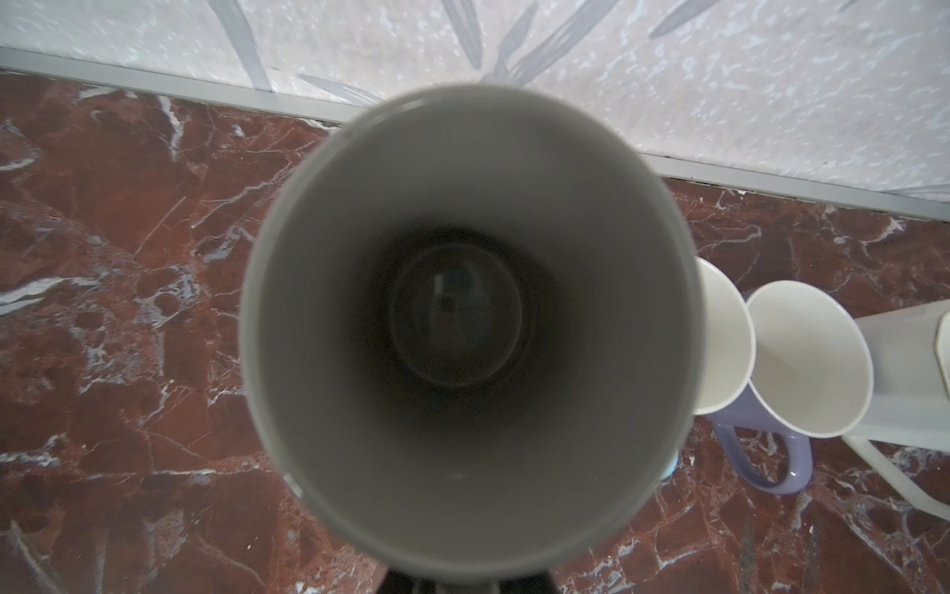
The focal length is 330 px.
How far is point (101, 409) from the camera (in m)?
0.240
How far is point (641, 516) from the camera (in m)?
0.253
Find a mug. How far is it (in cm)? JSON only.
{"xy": [806, 394], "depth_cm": 22.2}
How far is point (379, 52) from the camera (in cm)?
28.7
